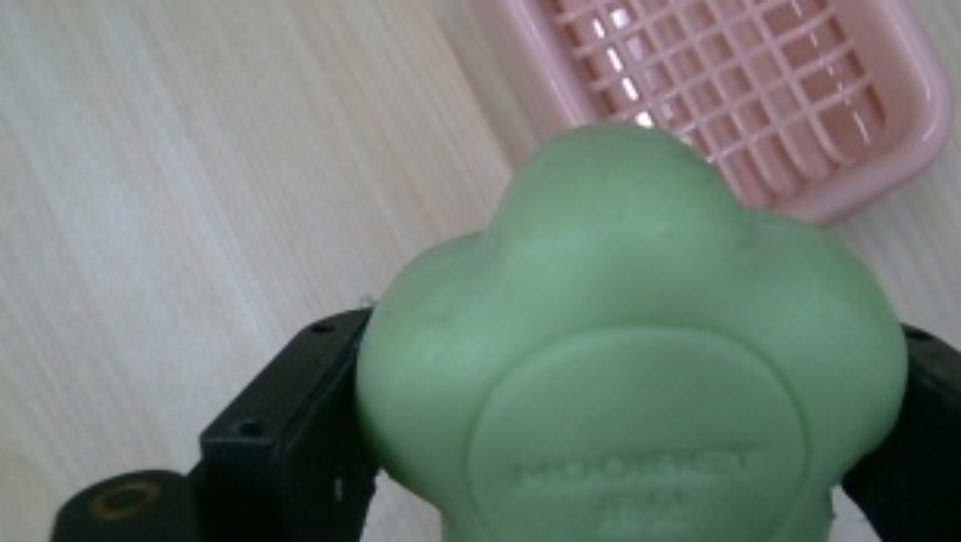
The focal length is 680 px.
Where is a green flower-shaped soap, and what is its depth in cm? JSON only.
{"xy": [630, 368], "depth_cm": 6.6}
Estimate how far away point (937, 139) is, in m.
0.156
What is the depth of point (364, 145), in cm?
18.3
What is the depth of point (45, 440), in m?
0.174
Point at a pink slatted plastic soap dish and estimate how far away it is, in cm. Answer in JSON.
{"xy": [724, 32], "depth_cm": 17.5}
